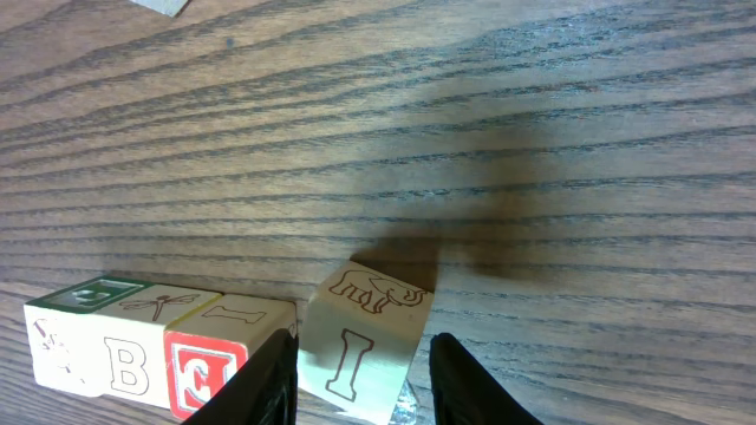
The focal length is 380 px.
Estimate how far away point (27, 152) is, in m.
0.160
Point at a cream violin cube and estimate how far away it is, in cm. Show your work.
Position in the image: (369, 311)
Edges: (304, 320), (411, 361)
Size in pixels = sqrt((411 - 304)^2 + (361 - 320)^2) = 115 px
Real size: about 2.9 cm
Distance = focal length * real size / size in pixels = 380 * 2.9 / 115 = 9.6 cm
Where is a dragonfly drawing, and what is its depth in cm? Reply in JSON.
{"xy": [163, 300], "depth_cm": 13.5}
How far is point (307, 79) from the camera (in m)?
0.121
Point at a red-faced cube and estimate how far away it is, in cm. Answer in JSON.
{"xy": [216, 338], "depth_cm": 11.1}
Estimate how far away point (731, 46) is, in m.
0.091
